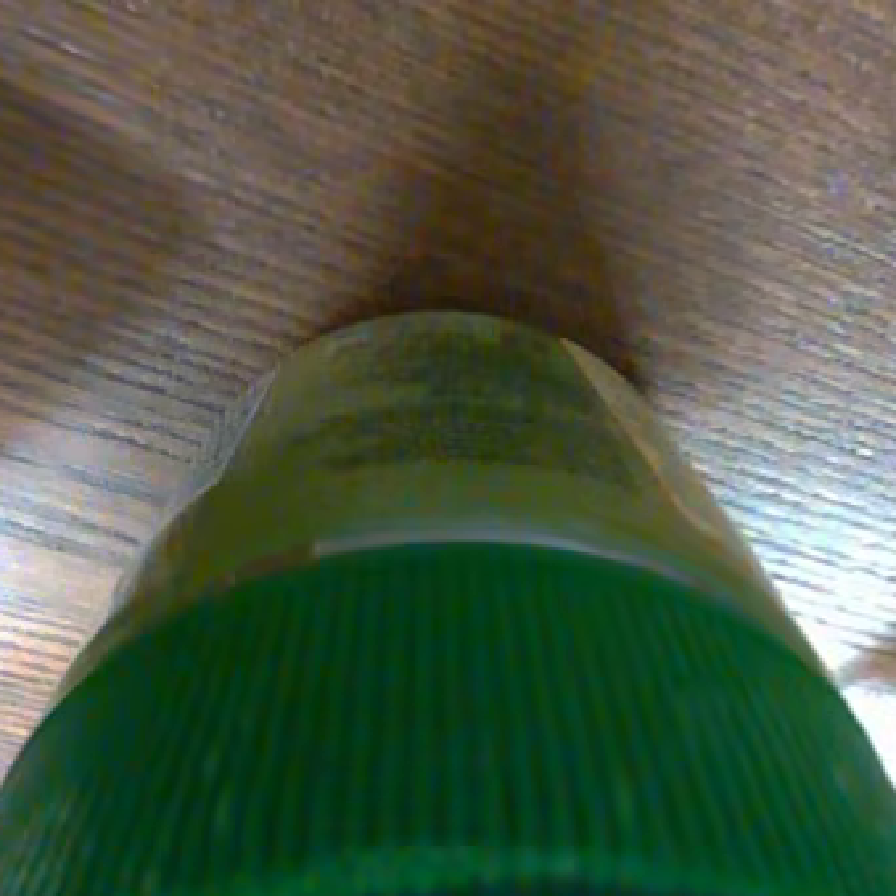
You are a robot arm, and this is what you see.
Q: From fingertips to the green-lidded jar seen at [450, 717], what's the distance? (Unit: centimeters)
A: 5.1
